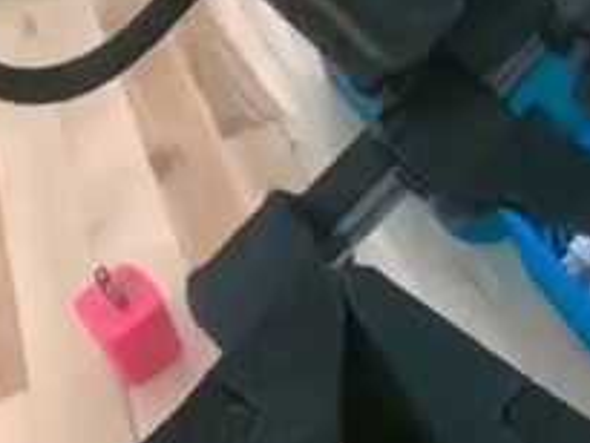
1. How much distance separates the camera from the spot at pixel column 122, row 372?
Roughly 42.6 cm from the viewpoint.
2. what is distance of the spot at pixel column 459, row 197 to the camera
I'd estimate 19.9 cm.
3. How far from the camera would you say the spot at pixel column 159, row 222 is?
Depth: 50.0 cm.
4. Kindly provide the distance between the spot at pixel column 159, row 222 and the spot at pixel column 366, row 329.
Around 42.0 cm, point to point.
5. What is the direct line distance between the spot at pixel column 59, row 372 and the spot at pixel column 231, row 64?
Around 23.1 cm.
